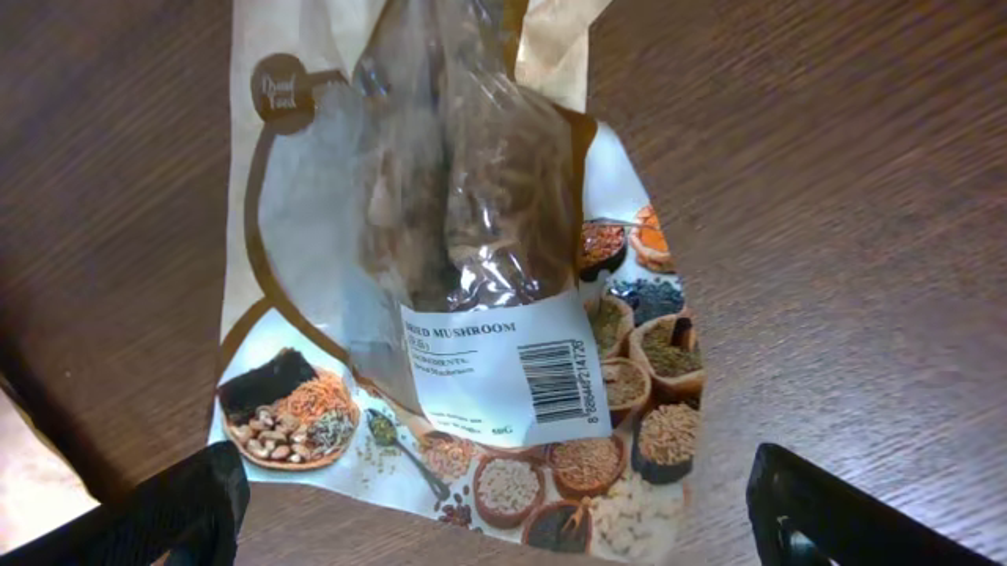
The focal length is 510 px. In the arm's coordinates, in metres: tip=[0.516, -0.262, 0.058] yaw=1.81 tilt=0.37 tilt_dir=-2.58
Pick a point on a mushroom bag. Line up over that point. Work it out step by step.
Mushroom bag: pixel (471, 315)
Where the gripper would land: (513, 417)
Offset right in the picture ≈ -0.009 m
Offset up in the picture ≈ 0.026 m
Picture right, in the arm's axes = (cos(yaw), sin(yaw)) = (cos(1.81), sin(1.81)) = (-0.237, 0.972)
Picture up, in the arm's axes = (-sin(yaw), cos(yaw)) = (-0.972, -0.237)
Move = offset right × picture right + offset up × picture up = -0.009 × (-0.237, 0.972) + 0.026 × (-0.972, -0.237) = (-0.023, -0.015) m
Goal = tip + move = (0.516, -0.262) + (-0.023, -0.015) = (0.493, -0.277) m
Length of the move = √((-0.023)² + (-0.015)²) = 0.027 m
Lined up before moving (within 0.02 m)? 0.027 ≥ 0.02, so no
